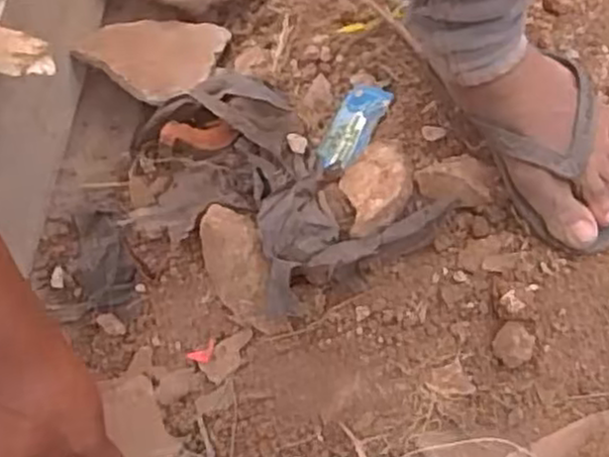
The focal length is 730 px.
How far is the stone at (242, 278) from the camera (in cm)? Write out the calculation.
Edge pixels: (218, 204), (259, 331)
Real size ≈ 12.1 cm
Size in the image = √((259 − 218)² + (331 − 204)²) = 133 px
Depth = focal length × real size / size in the image = 730 × 12.1 / 133 = 66.4 cm
